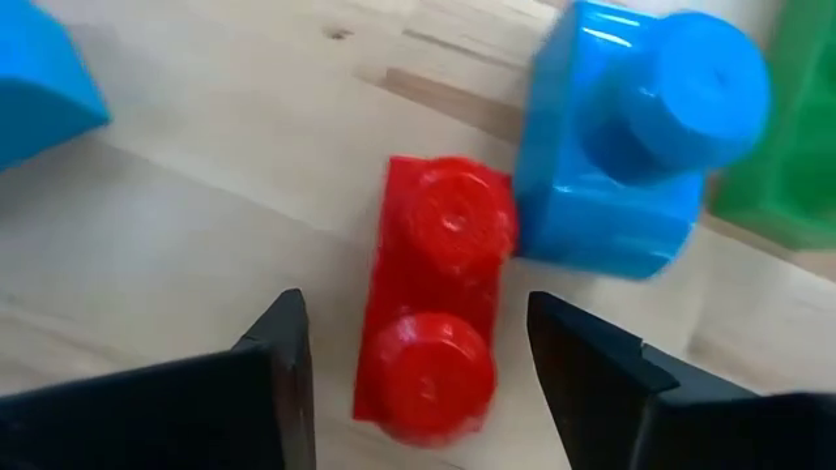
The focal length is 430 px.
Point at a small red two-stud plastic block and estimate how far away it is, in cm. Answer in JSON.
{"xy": [435, 299], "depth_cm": 8.9}
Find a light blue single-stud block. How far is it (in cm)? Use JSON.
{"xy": [640, 137], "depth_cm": 7.3}
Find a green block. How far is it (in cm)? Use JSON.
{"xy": [784, 144], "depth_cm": 10.9}
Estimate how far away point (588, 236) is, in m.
0.088
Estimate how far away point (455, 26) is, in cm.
12.3
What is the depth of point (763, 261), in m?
0.125
